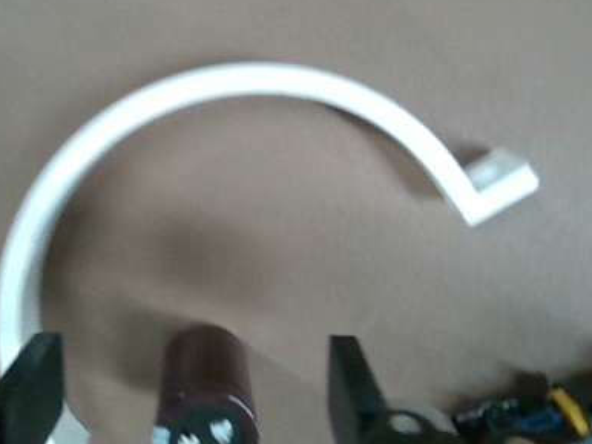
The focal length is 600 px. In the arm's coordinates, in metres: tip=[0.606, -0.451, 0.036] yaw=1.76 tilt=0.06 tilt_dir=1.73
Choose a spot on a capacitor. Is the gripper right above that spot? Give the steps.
Capacitor: pixel (204, 432)
Going straight down, the gripper lands at: (194, 366)
Offset right in the picture ≈ 0.002 m
Offset up in the picture ≈ -0.014 m
Picture right, in the arm's axes = (cos(yaw), sin(yaw)) = (cos(1.76), sin(1.76)) = (-0.188, 0.982)
Picture up, in the arm's axes = (-sin(yaw), cos(yaw)) = (-0.982, -0.188)
Move = offset right × picture right + offset up × picture up = 0.002 × (-0.188, 0.982) + (-0.014) × (-0.982, -0.188) = (0.013, 0.005) m
Goal = tip + move = (0.606, -0.451) + (0.013, 0.005) = (0.619, -0.446) m
Distance to move = √(0.013² + 0.005²) = 0.014 m
Lined up (within 0.02 m)? 0.014 < 0.02, so yes
